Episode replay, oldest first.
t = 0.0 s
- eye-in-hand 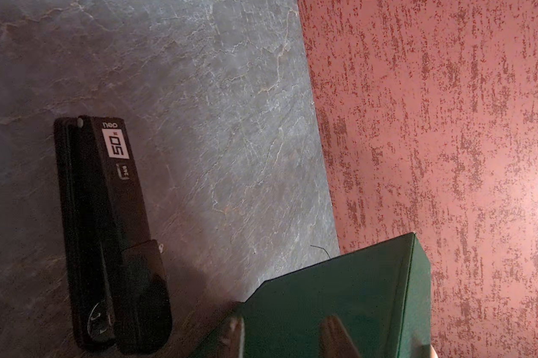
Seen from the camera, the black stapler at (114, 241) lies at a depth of 17.6 cm.
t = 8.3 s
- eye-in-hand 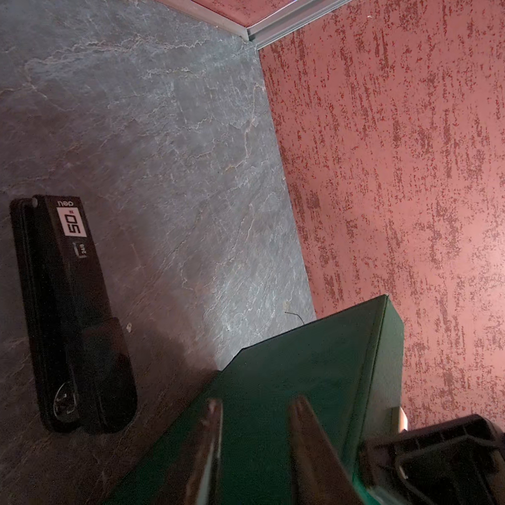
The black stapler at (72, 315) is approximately 5.7 cm in width.
